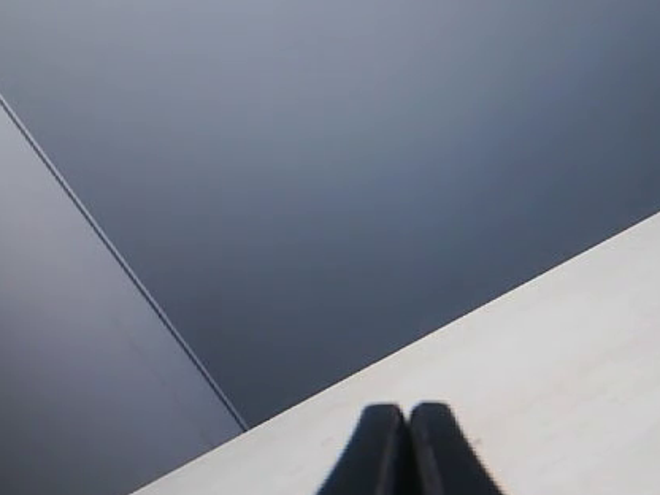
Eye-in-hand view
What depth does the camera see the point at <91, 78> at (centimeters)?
Somewhere near 86.8 cm.

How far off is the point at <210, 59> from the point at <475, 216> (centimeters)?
It comes to 34.9 cm.

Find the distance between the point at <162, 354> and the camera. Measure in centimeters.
Close to 98.4 cm.

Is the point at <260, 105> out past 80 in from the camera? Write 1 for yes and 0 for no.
0

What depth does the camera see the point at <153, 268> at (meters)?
I'd say 0.944 m.

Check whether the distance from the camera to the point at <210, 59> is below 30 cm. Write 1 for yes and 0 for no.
0

